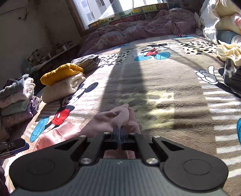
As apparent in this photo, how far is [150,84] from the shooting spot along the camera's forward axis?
1.037ft

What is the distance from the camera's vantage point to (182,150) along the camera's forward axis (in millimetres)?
61

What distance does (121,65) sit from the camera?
0.538 m

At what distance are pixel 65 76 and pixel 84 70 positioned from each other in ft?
0.626

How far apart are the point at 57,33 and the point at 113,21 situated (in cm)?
113.0

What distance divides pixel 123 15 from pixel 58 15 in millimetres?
1227

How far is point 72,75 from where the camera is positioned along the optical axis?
0.492 m

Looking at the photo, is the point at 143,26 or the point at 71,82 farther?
the point at 143,26

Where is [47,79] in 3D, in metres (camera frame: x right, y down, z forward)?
(-0.348, -0.107, 0.456)

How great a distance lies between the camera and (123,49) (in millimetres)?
848

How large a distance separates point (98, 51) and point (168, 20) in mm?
912

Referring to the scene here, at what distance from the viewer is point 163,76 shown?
32.8 cm

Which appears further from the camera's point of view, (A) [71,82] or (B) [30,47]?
(B) [30,47]

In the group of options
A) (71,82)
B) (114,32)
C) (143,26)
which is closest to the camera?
(71,82)

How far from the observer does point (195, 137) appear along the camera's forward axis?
0.153 meters

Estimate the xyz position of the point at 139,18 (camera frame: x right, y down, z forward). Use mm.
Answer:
(275, -1114, 1177)

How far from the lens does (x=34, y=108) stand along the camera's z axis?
472 millimetres
